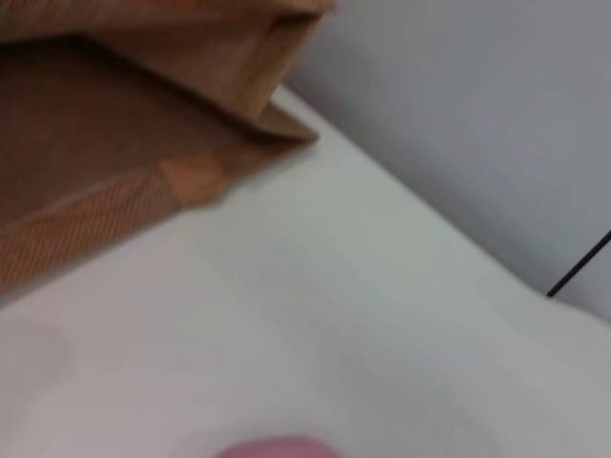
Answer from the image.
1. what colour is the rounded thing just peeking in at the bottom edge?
pink
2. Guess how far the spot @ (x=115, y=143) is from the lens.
35.9 cm
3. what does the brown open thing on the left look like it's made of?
it looks like it's made of fabric or thick paper.
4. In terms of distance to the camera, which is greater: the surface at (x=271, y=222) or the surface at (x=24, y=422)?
The surface at (x=271, y=222)
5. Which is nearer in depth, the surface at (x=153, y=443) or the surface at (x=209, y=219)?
The surface at (x=153, y=443)
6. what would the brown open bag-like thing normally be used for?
holding or carrying things
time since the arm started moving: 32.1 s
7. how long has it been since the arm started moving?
32.1 s
